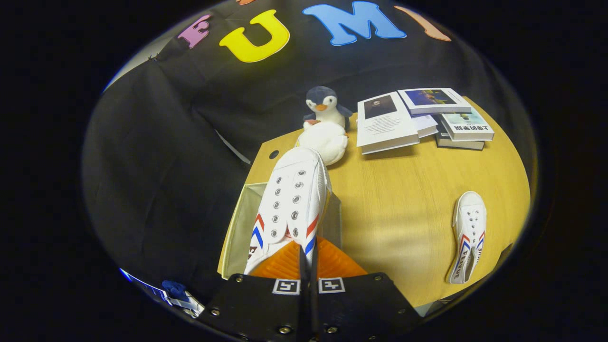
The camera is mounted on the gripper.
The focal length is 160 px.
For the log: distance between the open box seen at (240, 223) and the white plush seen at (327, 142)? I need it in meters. ~0.338 meters
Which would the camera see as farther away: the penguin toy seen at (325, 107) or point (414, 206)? the penguin toy seen at (325, 107)
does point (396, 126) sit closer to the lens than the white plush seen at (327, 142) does yes
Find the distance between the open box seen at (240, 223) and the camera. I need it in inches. ~12.8 inches
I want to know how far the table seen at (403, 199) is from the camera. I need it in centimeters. ~31.2 centimeters
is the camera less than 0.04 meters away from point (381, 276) no
